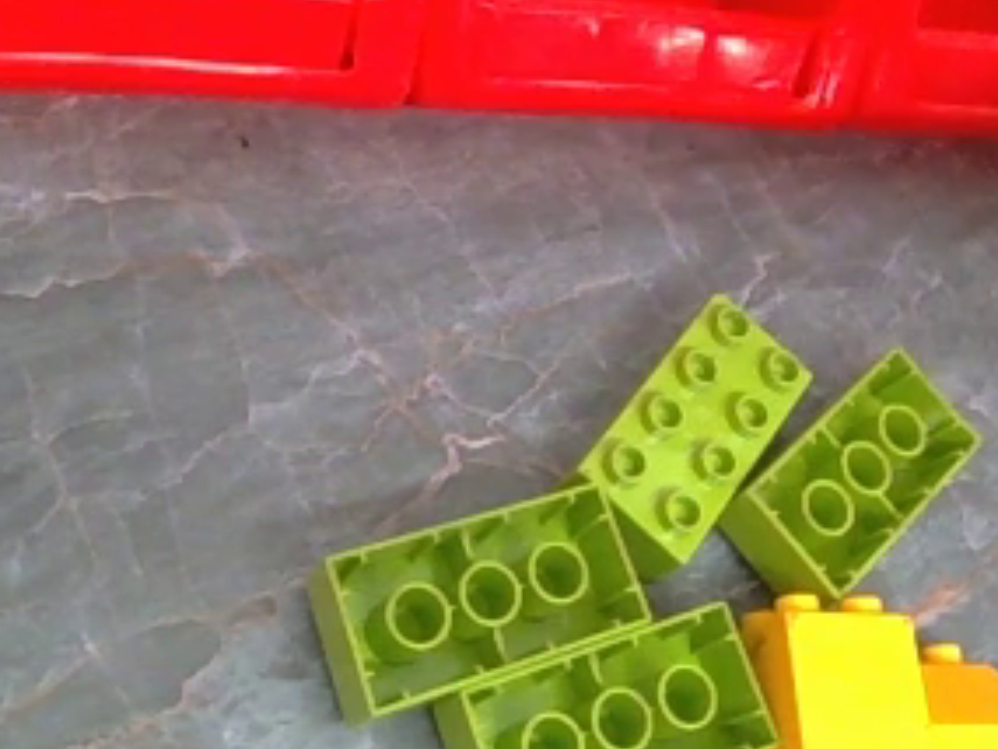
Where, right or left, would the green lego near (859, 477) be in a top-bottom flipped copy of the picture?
Right.
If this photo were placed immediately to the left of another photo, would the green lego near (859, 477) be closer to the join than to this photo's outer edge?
Yes.
